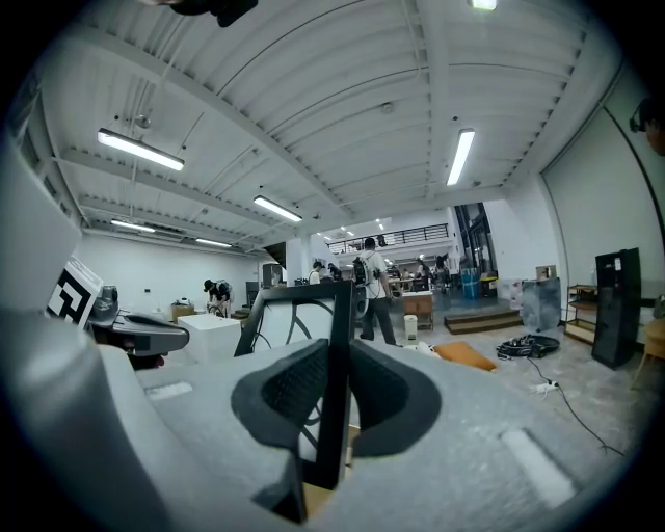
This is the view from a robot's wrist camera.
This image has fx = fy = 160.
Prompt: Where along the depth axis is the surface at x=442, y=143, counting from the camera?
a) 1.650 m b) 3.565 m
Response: a

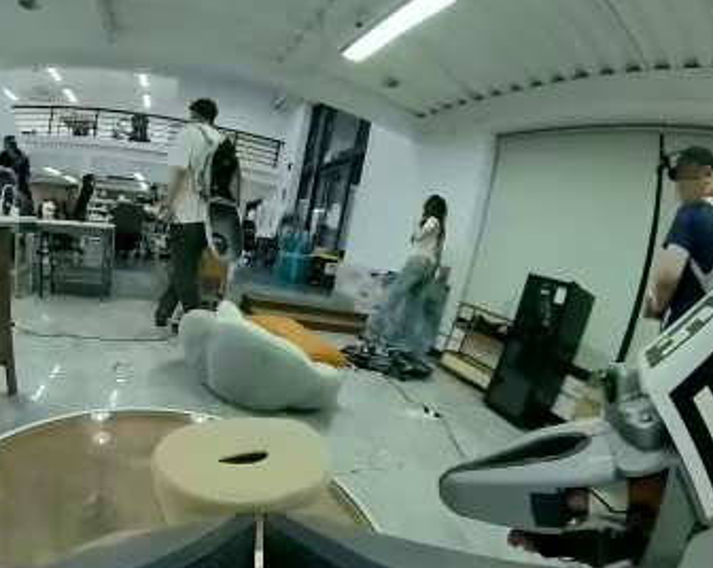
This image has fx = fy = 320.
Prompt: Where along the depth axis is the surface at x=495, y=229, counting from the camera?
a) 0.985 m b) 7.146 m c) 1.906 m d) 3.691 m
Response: d

